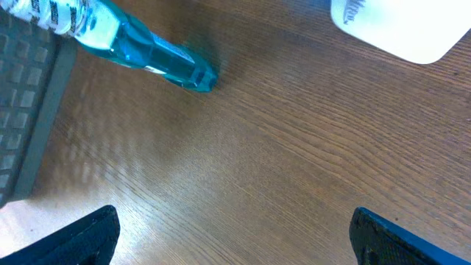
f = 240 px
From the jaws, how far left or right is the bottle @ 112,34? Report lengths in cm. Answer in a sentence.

The left/right gap between the gripper fingers and the bottle @ 112,34 measures 8.2 cm to the left.

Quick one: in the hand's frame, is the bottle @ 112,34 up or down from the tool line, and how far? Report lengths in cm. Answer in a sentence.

To bring the jaws onto the bottle @ 112,34 vertically in the wrist view, the gripper should travel 6.5 cm up.

